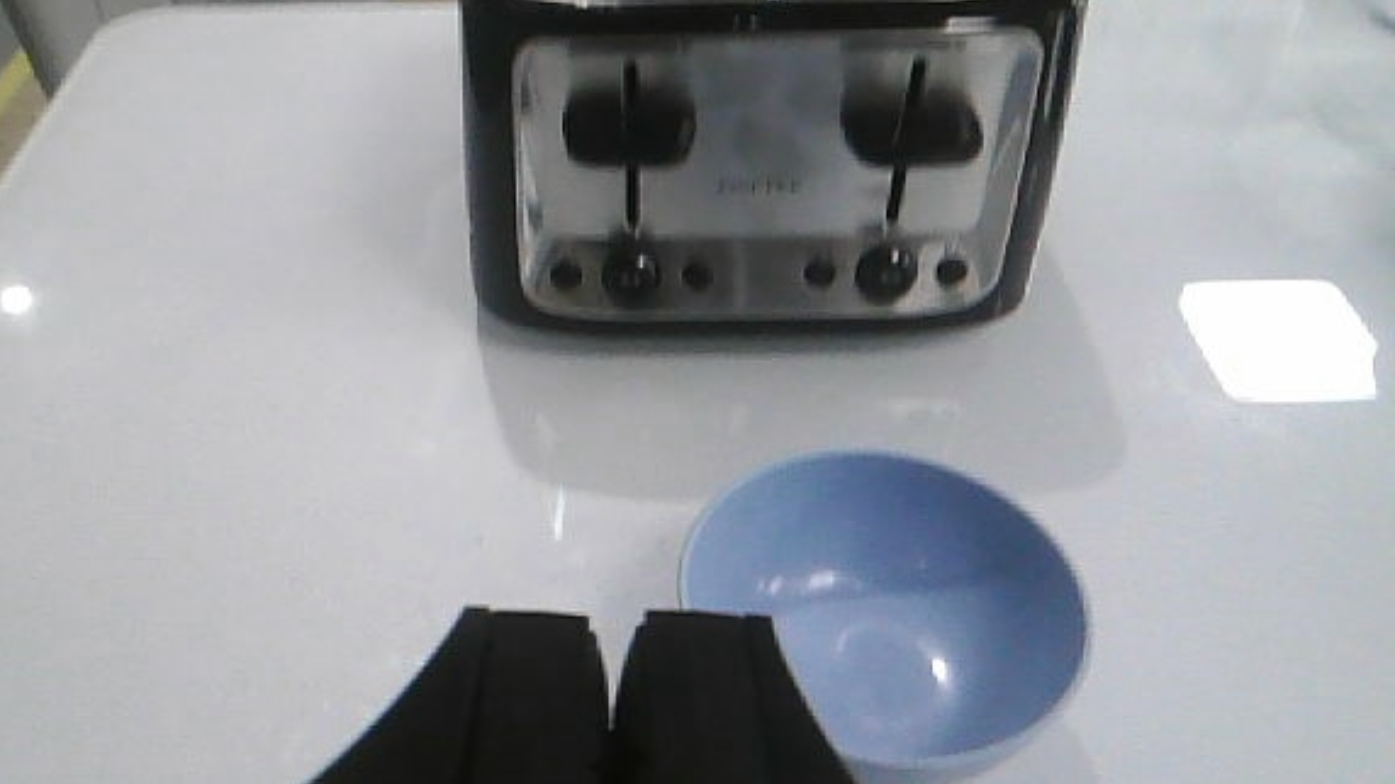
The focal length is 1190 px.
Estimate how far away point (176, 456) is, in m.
0.525
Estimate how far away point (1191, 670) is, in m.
0.438
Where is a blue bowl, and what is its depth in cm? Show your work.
Location: (926, 609)
Edges: (763, 472), (1031, 727)
Apparent size = sqrt((1031 - 763)^2 + (727 - 472)^2) = 370 px
Actual size ≈ 12.6 cm
Distance = focal length * actual size / apparent size = 1190 * 12.6 / 370 = 40.5 cm
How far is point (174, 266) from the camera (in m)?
0.625
